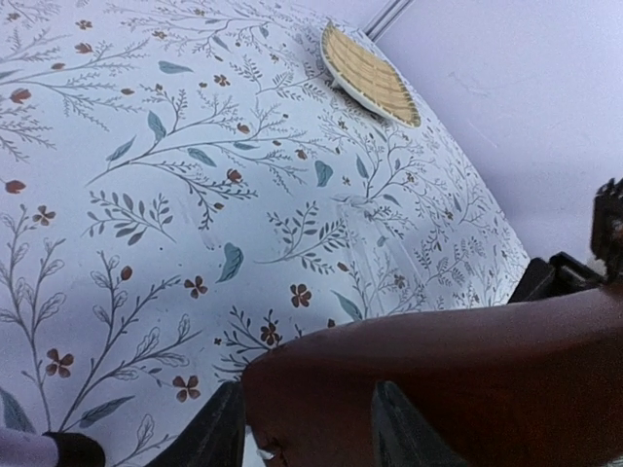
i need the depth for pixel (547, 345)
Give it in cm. 6.2 cm
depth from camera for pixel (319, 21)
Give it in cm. 52.1 cm
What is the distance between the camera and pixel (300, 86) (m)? 0.345 m
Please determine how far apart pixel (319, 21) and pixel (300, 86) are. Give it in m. 0.280 m
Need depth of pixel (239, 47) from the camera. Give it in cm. 31.9 cm
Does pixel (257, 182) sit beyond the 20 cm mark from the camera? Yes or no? yes
